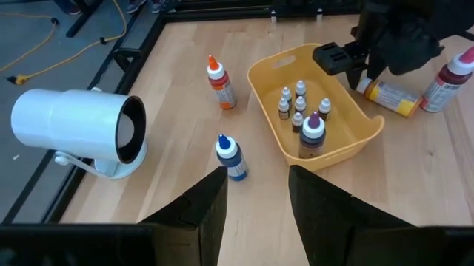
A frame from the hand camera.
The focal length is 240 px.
What left-right shift would put the TCP in line with the dark red labelled bottle near [448, 77], in centimeters?
Answer:
Right by 28.6 centimetres.
To point directly at the dark red labelled bottle near [448, 77], which way does the arm need to shift in the wrist camera view, upward or downward?
Answer:
Up.
Forward gap along the approach axis between gripper tips and the dark red labelled bottle near [448, 77], in centimeters?
Answer:
Roughly 24.9 centimetres.
